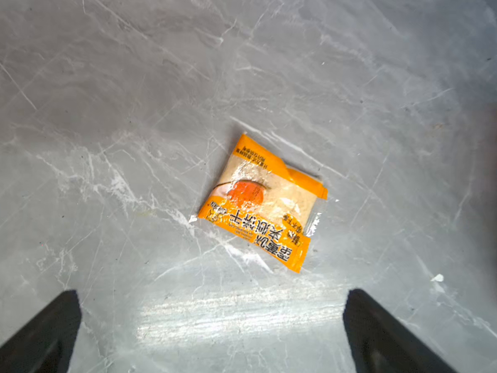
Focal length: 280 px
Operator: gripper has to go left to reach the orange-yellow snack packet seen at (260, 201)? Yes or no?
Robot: No
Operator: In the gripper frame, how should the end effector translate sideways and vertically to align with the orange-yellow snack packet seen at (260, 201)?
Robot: Right by 4.2 cm; down by 5.5 cm
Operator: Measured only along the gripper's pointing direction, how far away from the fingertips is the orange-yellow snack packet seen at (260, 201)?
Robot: 12.9 cm
